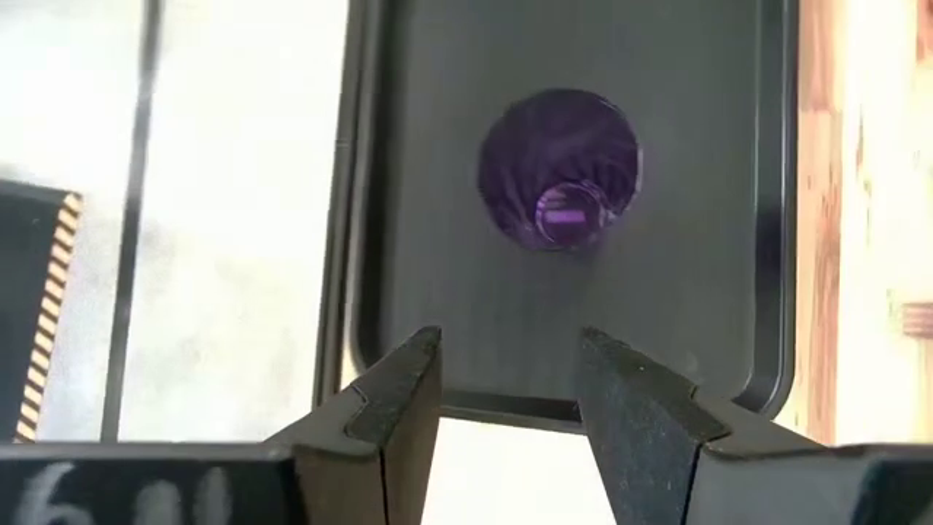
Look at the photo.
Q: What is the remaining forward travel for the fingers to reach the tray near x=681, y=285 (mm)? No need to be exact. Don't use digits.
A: Two hundred fifty-six millimetres
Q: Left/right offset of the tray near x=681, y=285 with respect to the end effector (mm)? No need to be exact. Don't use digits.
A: One hundred sixty millimetres to the right
